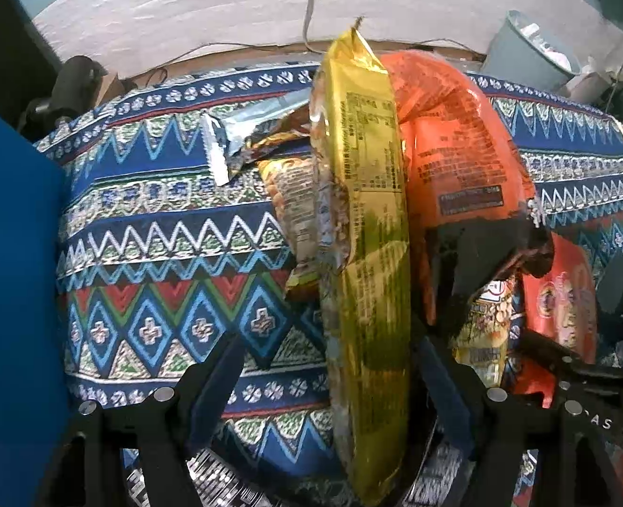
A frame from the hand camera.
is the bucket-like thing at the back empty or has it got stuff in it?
It has some white stuff in it.

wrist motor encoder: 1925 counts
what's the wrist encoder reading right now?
The wrist motor encoder reads 1925 counts.

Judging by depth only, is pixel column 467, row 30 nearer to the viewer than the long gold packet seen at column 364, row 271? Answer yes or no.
no

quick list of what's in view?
Several shiny packets including gold and orange ones, a patterned cloth, a grey bucket-like container by the wall, a cable and black gripper parts.

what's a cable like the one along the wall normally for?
It's normally used to carry power or signals to a device.

